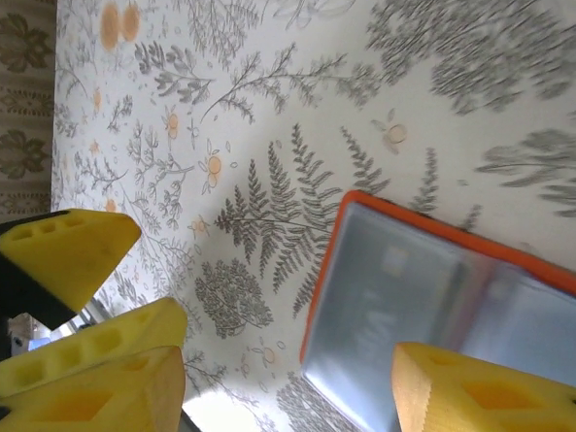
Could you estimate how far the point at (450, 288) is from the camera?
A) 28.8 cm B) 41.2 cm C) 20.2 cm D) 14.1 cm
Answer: D) 14.1 cm
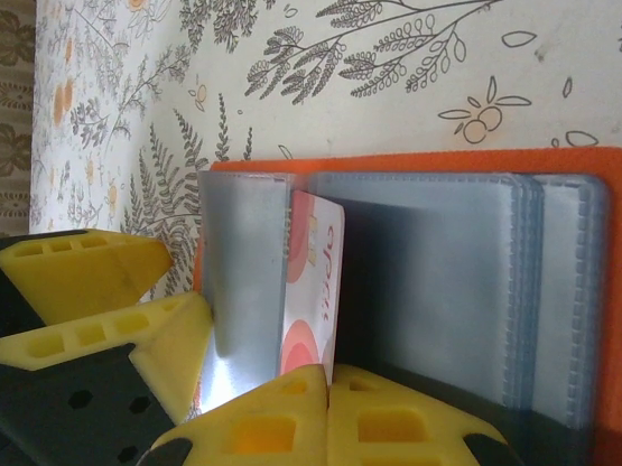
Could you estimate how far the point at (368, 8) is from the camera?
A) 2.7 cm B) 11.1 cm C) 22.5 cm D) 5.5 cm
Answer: B) 11.1 cm
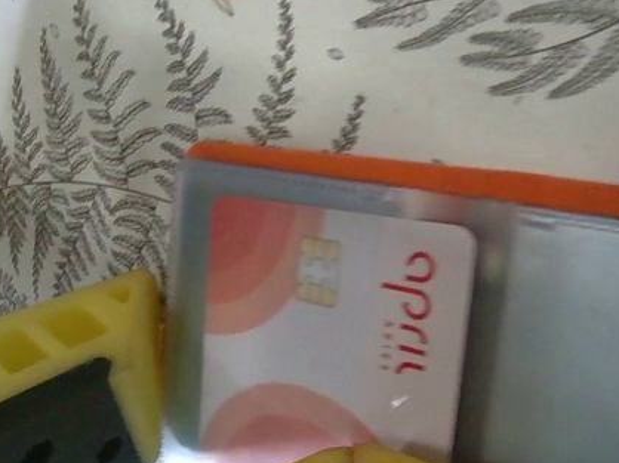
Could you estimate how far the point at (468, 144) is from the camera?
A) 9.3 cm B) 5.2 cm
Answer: A) 9.3 cm
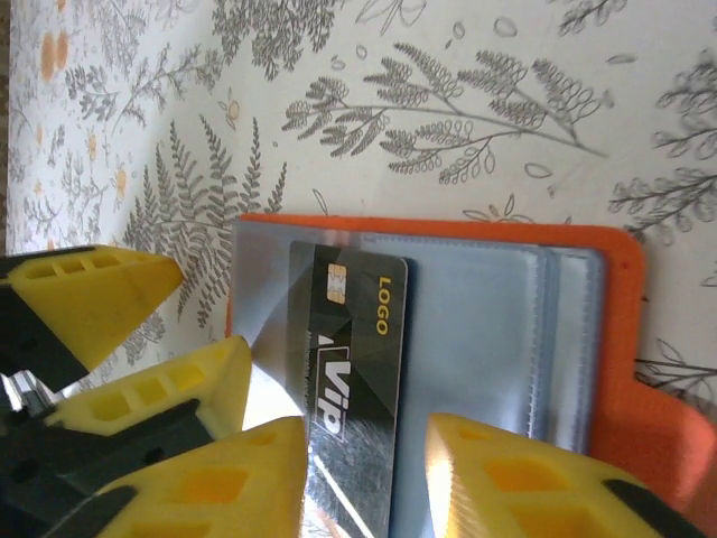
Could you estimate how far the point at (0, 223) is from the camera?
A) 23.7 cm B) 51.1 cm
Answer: B) 51.1 cm
